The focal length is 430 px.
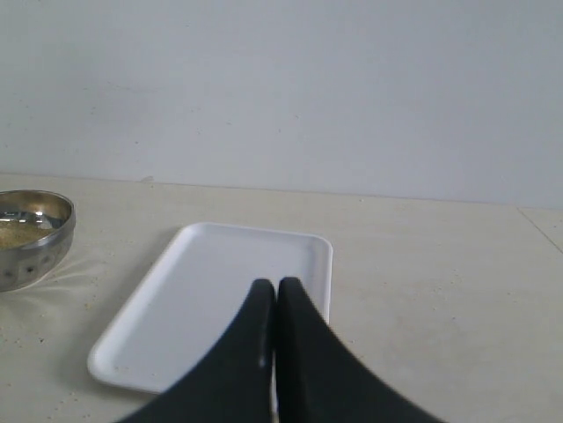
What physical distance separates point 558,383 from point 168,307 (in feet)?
1.185

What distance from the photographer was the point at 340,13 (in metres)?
0.577

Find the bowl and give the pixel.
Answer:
[31,236]

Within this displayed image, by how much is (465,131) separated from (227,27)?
37.5 centimetres

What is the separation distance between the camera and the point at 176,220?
603 mm

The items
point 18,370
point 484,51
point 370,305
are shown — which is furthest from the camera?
point 484,51

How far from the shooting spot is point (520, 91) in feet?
2.009

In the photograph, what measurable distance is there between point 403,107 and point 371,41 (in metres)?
0.107

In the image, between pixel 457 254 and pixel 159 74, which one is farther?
pixel 159 74

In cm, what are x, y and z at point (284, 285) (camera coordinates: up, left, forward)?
(-2.4, -0.1, 11.0)

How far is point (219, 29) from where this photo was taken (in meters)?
0.596

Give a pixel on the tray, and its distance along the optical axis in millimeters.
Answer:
(221, 299), 452 millimeters

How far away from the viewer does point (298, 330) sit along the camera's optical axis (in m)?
0.088

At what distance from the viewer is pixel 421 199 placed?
0.703 meters

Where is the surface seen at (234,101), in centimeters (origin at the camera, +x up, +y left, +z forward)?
(13.5, 6.7, 64.3)

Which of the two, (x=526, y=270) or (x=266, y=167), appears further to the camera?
(x=266, y=167)

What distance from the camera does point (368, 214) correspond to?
0.646 m

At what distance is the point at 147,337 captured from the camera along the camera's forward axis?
39.9 cm

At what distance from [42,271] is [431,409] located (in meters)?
0.392
